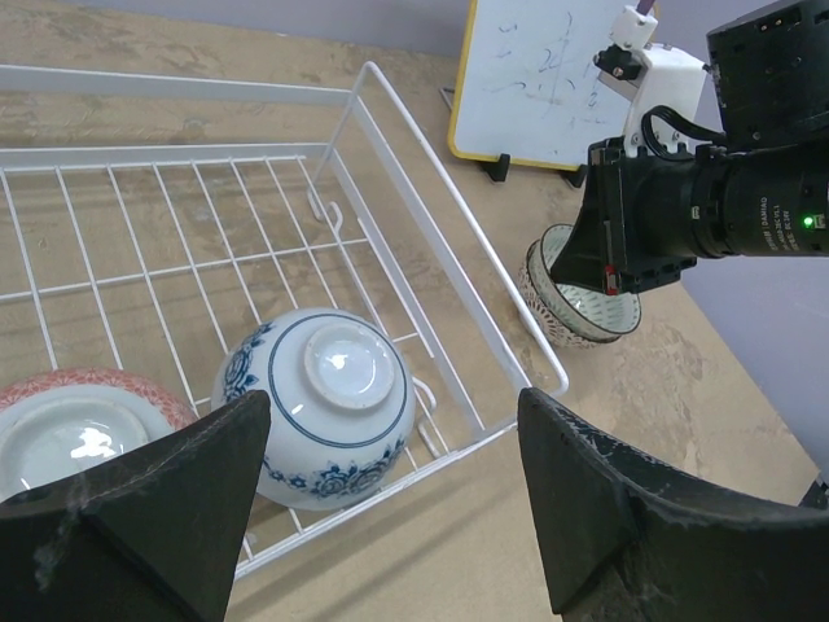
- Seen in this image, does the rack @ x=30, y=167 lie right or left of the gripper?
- Left
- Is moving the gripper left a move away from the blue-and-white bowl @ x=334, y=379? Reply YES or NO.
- NO
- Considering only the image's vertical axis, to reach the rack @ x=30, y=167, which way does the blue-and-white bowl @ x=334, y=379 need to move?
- Up
